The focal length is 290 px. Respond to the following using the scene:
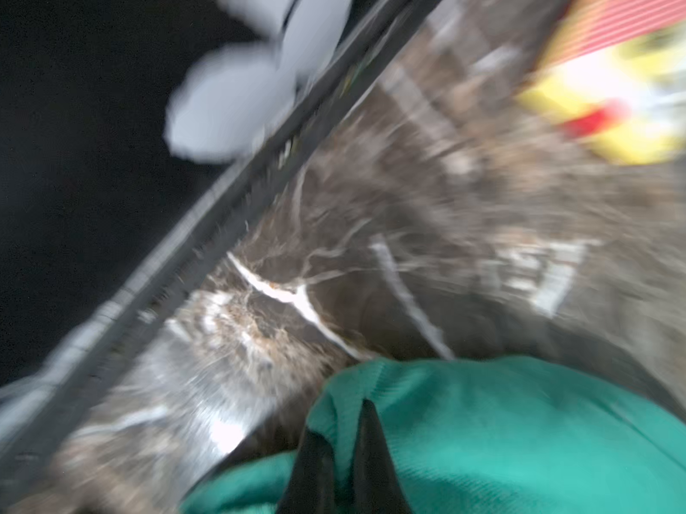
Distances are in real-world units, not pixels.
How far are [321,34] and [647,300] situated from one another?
21.8cm

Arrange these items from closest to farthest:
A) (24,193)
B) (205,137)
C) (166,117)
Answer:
(24,193) → (166,117) → (205,137)

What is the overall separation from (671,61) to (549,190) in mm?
70

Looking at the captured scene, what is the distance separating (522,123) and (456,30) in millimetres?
57

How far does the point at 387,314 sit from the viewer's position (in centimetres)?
14.2

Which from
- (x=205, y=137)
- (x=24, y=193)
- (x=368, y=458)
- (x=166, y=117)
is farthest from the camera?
(x=205, y=137)

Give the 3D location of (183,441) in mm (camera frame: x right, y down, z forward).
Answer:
(-75, 82, 141)

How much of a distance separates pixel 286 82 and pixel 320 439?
0.547 ft

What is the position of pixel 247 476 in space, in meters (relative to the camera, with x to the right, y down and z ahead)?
(-0.042, 0.091, 0.130)

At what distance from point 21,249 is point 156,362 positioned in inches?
2.68

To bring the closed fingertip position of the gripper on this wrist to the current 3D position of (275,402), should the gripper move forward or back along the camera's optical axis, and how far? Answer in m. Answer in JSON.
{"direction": "forward", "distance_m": 0.045}

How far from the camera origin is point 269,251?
14.4 cm

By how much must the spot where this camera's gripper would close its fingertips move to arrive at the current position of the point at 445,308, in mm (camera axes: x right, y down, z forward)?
(47, -25, 45)

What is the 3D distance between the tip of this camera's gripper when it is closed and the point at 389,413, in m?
0.020

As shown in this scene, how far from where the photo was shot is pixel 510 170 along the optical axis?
143mm

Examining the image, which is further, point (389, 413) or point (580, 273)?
point (580, 273)

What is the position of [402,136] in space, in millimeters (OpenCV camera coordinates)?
(31, -58, 145)

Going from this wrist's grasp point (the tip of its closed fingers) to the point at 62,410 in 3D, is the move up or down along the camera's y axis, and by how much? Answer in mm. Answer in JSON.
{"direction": "down", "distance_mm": 21}

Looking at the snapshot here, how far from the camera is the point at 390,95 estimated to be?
0.477ft

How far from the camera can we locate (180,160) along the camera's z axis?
0.489 feet

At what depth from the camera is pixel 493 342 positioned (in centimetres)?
14.1

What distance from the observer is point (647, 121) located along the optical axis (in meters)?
0.123

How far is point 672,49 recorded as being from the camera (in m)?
0.123

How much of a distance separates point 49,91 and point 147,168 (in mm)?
45

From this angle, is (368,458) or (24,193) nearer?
(368,458)

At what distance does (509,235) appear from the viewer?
0.466 ft

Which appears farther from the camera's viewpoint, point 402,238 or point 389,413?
point 402,238
